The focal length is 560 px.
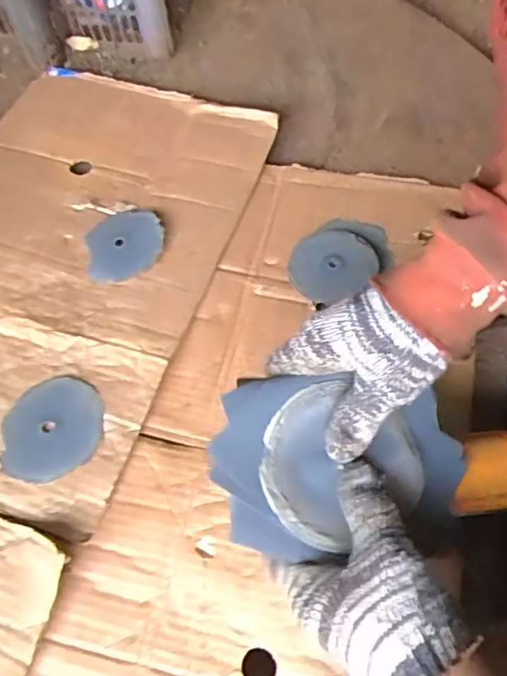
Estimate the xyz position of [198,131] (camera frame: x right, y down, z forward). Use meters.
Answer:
(-0.062, -0.236, 0.641)

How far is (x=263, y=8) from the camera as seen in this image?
0.757 metres

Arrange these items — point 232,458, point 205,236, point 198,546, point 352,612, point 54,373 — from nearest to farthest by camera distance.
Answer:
point 352,612 < point 232,458 < point 198,546 < point 54,373 < point 205,236

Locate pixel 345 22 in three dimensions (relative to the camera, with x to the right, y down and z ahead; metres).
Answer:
(0.120, -0.410, 0.729)

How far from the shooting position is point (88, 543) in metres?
0.442

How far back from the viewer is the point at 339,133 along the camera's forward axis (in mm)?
658

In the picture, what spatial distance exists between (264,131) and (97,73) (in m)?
0.244

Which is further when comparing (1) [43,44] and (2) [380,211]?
(1) [43,44]

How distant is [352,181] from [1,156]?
38.8 centimetres

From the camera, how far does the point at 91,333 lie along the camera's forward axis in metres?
0.522

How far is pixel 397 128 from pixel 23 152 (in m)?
0.426

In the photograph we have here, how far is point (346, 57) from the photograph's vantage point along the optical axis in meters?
0.707

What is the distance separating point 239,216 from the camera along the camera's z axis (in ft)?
1.930

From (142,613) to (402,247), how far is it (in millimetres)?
402

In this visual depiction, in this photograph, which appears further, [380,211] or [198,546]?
[380,211]

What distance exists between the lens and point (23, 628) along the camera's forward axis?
1.341 feet

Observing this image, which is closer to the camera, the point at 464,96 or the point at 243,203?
the point at 243,203

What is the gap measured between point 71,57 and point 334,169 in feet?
1.188

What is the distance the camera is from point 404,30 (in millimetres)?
721

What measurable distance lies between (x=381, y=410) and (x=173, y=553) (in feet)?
0.679

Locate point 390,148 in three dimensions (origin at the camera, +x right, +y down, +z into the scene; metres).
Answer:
(0.155, -0.213, 0.632)

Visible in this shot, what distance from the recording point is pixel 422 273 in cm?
33.5

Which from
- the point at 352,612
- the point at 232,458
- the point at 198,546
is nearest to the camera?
the point at 352,612
